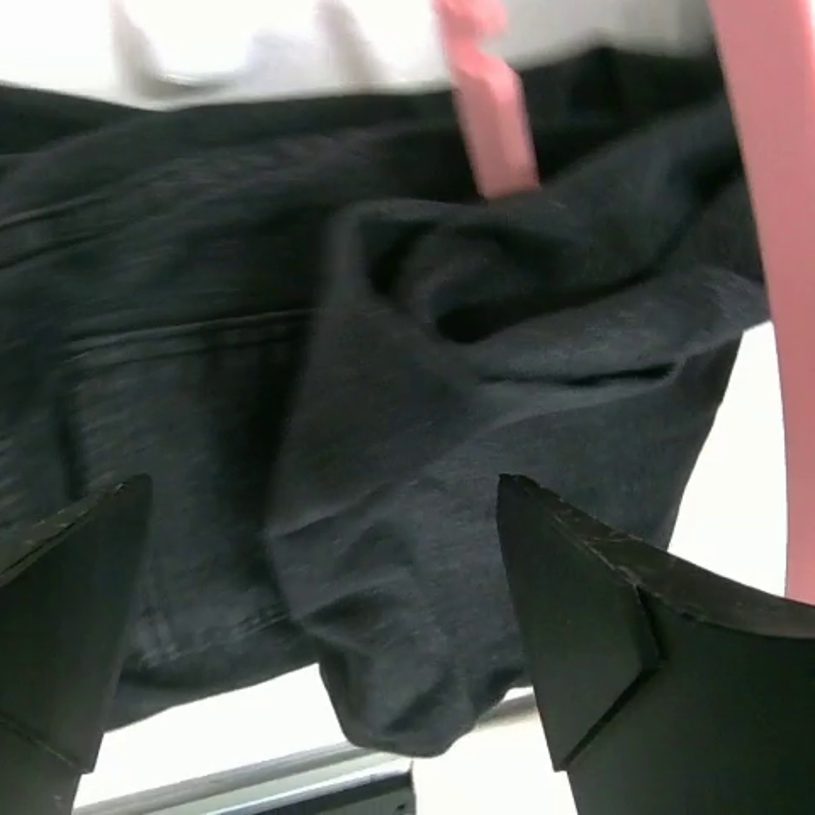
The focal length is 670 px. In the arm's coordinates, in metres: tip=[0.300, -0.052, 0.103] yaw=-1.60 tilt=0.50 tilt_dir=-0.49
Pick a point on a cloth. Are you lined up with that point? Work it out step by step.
Cloth: pixel (265, 306)
Going straight down, the gripper lands at: (285, 394)
Error right in the image ~ -0.004 m
Error up in the image ~ 0.027 m
Image right, in the arm's axes = (cos(yaw), sin(yaw)) = (cos(-1.60), sin(-1.60)) = (-0.029, -1.000)
Image up, in the arm's axes = (-sin(yaw), cos(yaw)) = (1.000, -0.029)
Move = error right * image right + error up * image up = -0.004 * (-0.029, -1.000) + 0.027 * (1.000, -0.029) = (0.027, 0.003) m
New position = tip + move = (0.300, -0.052) + (0.027, 0.003) = (0.327, -0.049) m
Length of the move = sqrt(0.027**2 + 0.003**2) = 0.027 m
Lined up (within 0.02 m)? 0.027 >= 0.02, so no
